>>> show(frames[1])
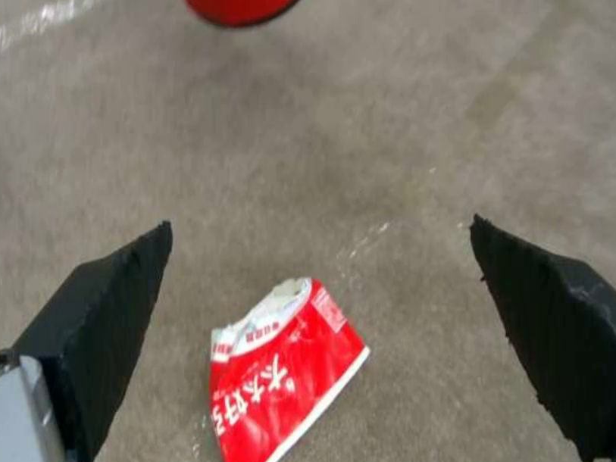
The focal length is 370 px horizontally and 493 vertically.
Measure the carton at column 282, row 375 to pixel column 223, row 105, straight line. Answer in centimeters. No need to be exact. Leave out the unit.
32
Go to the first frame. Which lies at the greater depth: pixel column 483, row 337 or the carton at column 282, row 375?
pixel column 483, row 337
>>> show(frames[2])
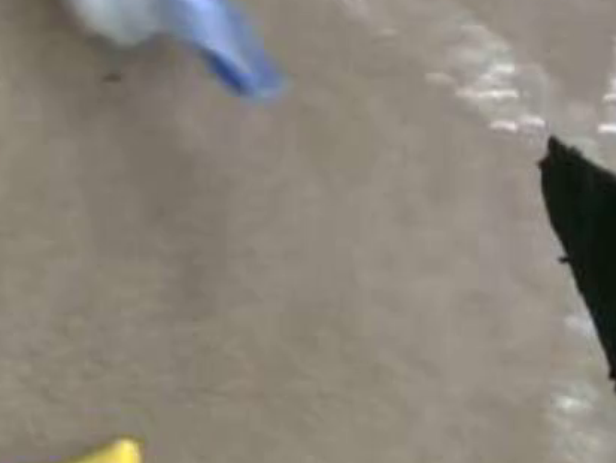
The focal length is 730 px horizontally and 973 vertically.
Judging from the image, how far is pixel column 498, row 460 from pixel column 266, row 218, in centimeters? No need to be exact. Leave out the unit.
18
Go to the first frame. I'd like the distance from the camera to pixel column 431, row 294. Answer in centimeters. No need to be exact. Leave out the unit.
42
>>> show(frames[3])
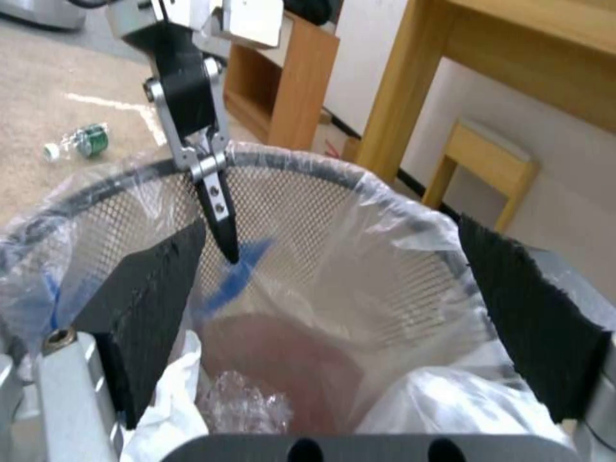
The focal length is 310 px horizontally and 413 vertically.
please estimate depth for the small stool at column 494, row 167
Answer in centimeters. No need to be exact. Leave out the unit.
131
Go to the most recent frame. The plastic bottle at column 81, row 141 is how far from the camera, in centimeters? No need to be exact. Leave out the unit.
84
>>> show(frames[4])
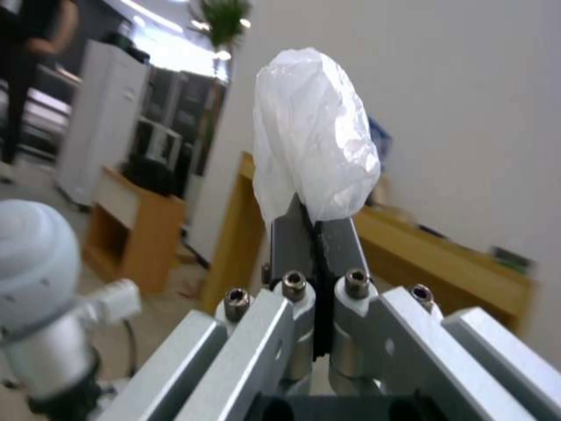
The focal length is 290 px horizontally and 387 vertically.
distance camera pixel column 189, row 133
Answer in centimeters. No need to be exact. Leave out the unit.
320
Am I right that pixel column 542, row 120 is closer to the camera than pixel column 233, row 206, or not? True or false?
True.
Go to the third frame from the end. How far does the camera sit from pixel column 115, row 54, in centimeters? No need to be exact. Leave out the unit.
39
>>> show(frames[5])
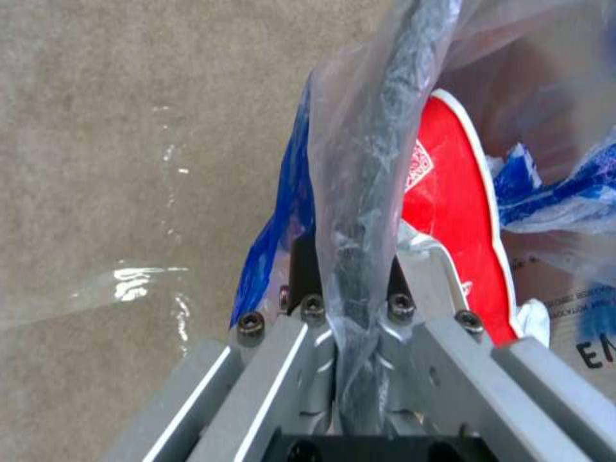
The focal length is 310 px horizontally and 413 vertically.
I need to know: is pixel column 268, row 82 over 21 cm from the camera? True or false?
True.
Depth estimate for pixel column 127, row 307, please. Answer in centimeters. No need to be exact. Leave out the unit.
40
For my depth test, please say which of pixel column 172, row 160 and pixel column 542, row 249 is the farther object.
pixel column 172, row 160
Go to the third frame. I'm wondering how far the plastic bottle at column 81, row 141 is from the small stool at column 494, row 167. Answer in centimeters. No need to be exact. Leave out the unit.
148
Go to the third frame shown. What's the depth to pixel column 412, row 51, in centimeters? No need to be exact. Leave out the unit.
143
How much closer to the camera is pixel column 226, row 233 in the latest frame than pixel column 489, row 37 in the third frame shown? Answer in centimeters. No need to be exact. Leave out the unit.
99
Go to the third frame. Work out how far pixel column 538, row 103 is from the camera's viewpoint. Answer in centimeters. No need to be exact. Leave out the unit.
134
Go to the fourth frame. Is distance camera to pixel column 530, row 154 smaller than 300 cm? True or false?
True.
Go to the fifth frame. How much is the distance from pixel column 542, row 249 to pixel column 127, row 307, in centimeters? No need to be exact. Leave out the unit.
45
